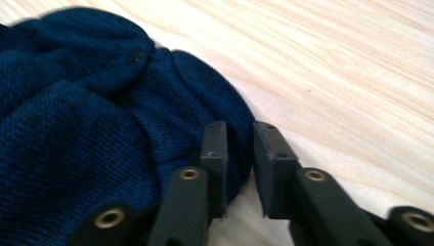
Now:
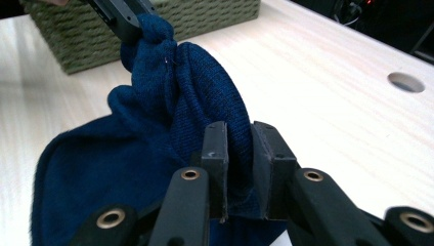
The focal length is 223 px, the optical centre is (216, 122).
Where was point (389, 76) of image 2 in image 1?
out of view
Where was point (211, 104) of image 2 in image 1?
moved
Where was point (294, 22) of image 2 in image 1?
out of view
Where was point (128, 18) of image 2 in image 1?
moved
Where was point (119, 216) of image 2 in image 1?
on the gripper
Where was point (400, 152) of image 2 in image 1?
[336, 121]
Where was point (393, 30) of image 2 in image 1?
out of view
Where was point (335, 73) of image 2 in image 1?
out of view
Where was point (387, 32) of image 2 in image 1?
out of view
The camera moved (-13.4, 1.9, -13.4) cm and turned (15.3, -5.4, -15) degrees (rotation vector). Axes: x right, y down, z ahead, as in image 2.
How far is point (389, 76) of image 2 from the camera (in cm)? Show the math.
Match in image 1: out of view, so can't triangulate
Depth by eye ~ 35.1 cm
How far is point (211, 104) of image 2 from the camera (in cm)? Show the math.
Match in image 1: it moved, so can't triangulate
Depth by eye ~ 10.4 cm
